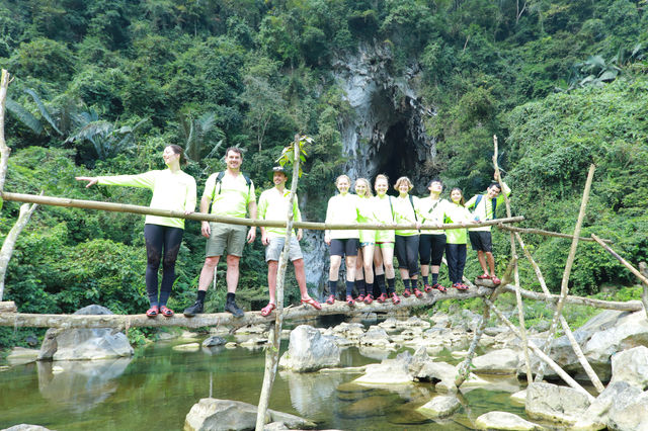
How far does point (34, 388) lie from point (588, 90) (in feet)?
76.4

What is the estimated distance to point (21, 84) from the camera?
18.2 m

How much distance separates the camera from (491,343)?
37.1 feet

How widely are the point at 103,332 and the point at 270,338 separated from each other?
8886 millimetres

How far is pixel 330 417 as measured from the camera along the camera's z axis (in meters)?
5.22

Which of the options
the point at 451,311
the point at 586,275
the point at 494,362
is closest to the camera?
the point at 494,362

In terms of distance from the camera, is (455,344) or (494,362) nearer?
(494,362)

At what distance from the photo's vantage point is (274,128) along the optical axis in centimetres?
2367

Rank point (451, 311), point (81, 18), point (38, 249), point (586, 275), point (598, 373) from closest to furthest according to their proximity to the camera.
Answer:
1. point (598, 373)
2. point (38, 249)
3. point (586, 275)
4. point (451, 311)
5. point (81, 18)

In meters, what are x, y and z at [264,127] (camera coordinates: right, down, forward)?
(-3.29, -4.86, 23.08)

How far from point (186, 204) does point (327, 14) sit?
26.1m

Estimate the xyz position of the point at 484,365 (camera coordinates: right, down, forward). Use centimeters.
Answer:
(291, 273, 754)

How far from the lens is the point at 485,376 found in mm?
7258

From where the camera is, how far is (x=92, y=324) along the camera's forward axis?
406 centimetres

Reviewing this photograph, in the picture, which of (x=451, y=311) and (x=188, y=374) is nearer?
(x=188, y=374)

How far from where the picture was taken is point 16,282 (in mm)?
9930

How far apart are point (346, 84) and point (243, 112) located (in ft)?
26.2

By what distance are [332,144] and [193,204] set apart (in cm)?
1955

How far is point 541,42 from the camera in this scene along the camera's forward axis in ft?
90.7

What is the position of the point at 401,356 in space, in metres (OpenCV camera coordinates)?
(1.44, 2.62, 7.71)

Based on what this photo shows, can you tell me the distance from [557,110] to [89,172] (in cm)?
2090

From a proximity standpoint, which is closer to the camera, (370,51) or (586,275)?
(586,275)

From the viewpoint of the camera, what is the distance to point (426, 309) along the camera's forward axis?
19781mm
